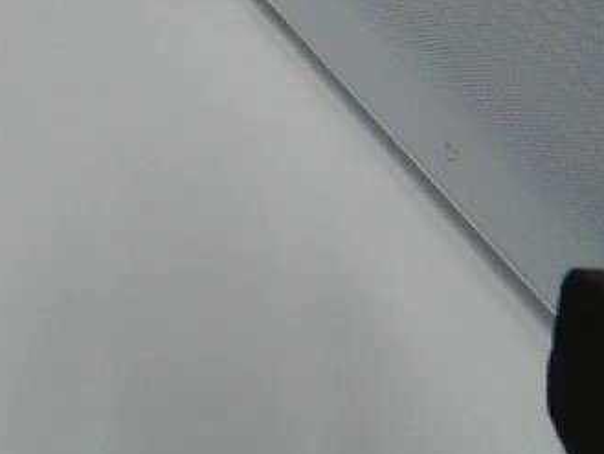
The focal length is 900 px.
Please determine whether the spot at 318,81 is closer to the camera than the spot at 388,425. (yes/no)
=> No.
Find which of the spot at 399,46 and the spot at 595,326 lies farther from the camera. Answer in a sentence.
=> It's the spot at 399,46.
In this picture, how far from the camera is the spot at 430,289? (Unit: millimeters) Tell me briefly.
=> 444 mm.
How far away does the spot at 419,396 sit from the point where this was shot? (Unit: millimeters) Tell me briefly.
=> Roughly 410 mm from the viewpoint.
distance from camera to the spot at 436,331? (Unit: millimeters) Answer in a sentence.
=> It's roughly 431 mm from the lens.
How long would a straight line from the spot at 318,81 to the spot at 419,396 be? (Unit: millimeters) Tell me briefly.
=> Straight line: 188 mm.
